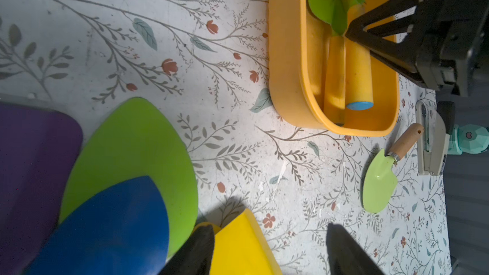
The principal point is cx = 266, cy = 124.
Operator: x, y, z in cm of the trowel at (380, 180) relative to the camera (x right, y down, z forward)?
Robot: (18.0, 8.1, 30.3)
